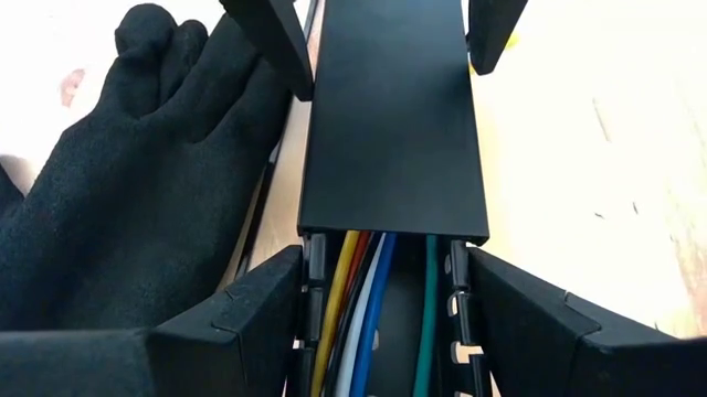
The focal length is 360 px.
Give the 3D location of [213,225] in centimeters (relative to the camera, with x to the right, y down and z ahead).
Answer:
(-5.2, 0.8, 12.9)

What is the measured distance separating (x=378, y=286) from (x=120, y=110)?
0.394 ft

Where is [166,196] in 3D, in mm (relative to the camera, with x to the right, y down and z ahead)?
(-71, -2, 133)

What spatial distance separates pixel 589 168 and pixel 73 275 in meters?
0.20

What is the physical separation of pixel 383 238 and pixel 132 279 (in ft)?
0.28

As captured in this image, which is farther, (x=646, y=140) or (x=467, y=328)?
(x=646, y=140)

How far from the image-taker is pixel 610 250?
14.2 centimetres

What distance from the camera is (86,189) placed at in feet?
0.40

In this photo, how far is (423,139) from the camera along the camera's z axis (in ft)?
0.33

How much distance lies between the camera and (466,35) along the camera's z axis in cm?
11.6

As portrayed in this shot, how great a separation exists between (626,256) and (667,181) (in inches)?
1.76

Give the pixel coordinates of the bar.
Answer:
(393, 131)

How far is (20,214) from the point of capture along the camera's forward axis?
0.12 meters

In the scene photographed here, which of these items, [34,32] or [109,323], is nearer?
[109,323]

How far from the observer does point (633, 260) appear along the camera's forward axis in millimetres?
141

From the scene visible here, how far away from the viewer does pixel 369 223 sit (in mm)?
92

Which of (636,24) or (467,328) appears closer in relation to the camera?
(467,328)

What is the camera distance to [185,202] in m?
0.13
